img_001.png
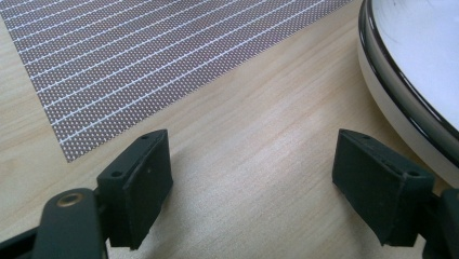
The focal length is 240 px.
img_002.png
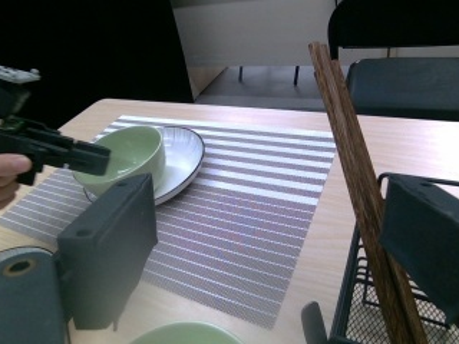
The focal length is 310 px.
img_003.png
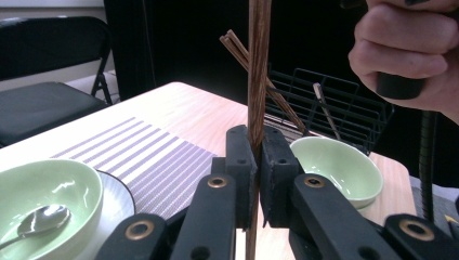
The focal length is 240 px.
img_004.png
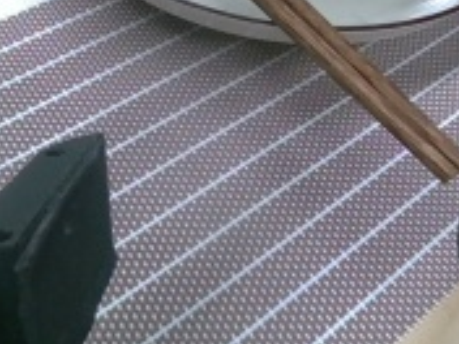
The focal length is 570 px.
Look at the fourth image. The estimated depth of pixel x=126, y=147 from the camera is 0.168 m.
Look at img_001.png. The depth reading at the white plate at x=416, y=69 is 0.117 m.
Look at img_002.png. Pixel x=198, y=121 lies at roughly 0.575 m from the camera.
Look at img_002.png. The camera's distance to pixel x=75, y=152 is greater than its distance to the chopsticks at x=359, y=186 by 0.164 m.
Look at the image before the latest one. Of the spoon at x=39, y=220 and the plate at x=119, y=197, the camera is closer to the spoon.
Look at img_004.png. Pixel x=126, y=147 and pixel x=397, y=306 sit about 0.088 m from each other.
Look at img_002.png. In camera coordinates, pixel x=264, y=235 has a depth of 0.351 m.
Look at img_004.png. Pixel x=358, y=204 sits 0.168 m from the camera.
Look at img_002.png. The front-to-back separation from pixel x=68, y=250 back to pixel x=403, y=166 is 0.315 m.
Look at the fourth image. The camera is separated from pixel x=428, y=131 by 0.135 m.
